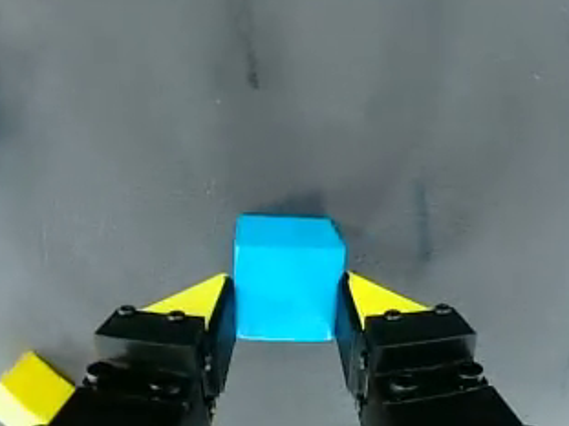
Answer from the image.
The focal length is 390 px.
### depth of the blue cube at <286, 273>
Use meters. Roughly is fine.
Maybe 0.10 meters.

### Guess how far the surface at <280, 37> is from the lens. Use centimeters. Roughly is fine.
I'd say 11 centimeters.

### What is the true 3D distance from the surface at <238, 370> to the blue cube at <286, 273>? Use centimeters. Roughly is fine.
Estimated: 6 centimeters.

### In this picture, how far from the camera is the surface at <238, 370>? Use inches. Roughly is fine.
I'd say 6 inches.

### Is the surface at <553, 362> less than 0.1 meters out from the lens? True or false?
False.

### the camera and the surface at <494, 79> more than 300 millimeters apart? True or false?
False.

